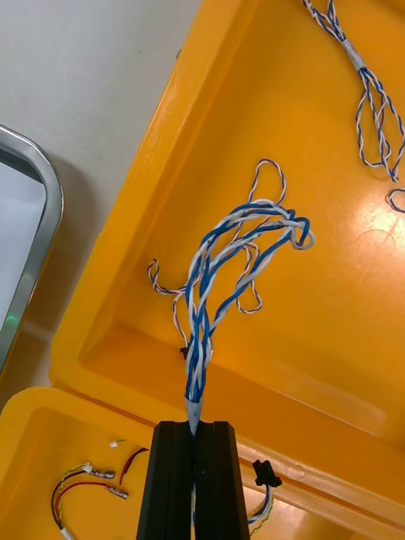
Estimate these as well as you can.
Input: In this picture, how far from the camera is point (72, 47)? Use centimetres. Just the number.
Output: 21
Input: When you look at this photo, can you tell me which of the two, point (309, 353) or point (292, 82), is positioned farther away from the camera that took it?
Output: point (309, 353)
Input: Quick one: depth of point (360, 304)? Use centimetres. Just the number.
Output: 25
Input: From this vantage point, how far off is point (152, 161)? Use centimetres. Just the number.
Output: 16
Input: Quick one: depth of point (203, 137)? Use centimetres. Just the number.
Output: 22
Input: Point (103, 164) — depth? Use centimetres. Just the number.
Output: 23
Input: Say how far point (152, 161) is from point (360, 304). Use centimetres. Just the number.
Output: 19
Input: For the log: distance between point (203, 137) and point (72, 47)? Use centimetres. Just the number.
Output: 10
